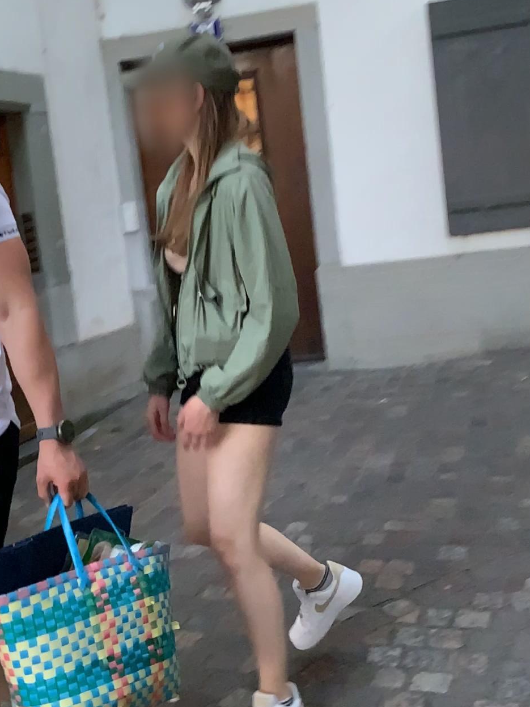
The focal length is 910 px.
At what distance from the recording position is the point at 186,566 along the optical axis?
6.96 feet

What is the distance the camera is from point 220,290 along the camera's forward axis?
201 centimetres

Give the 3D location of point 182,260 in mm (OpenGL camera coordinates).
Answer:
(-196, 220, -2122)

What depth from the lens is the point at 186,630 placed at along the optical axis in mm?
2363

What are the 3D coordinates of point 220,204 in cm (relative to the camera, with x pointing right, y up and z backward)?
(-10, 33, -198)

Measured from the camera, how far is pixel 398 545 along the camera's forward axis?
3.21 meters

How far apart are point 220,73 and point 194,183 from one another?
10.0 inches

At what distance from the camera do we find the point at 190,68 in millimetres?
1992

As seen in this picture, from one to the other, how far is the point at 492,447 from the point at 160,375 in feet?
7.17

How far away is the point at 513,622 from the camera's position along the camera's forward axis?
8.61 ft

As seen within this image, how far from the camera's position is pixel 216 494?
6.91 ft

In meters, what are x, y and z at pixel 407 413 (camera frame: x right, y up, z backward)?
(0.71, -0.30, -4.62)

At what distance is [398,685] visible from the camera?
2392mm

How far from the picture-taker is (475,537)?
3184mm
